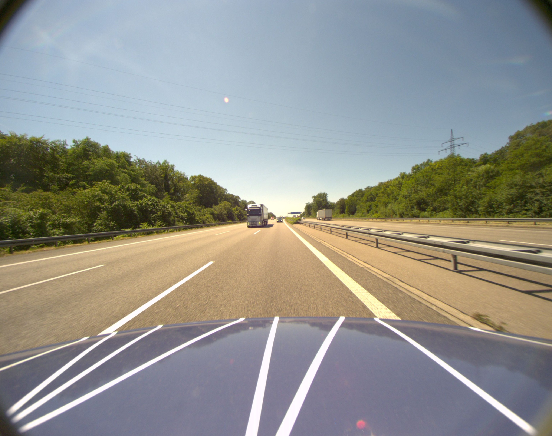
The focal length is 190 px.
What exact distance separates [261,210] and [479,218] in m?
28.7

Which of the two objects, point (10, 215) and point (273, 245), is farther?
point (10, 215)

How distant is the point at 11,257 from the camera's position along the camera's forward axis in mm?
9534

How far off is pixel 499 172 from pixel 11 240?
5227 centimetres

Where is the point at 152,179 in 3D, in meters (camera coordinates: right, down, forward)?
(-41.26, -13.37, 64.08)

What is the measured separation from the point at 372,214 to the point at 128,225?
52759 mm

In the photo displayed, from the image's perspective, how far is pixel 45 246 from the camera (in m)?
13.4

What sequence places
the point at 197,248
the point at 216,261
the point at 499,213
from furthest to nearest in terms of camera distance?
the point at 499,213 → the point at 197,248 → the point at 216,261

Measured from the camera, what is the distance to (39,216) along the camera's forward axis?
13.9 metres

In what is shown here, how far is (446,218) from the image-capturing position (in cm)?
2975

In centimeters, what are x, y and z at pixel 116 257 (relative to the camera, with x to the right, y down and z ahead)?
(-736, 172, 886)

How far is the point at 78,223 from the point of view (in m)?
18.1

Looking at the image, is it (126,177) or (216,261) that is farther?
(126,177)

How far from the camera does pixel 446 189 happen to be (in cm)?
3726

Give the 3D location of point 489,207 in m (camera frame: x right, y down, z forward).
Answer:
(25.19, -1.56, 22.95)

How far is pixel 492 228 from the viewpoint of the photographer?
1833 centimetres

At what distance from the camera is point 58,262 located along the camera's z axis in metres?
8.14

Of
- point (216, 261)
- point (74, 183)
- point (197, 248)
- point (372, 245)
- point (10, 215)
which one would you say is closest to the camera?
point (216, 261)

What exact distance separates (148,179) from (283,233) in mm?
59564

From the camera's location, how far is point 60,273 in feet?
20.8

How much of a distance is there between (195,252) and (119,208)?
61.2 ft

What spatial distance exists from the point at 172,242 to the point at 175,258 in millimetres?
6503

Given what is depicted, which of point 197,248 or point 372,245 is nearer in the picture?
point 372,245
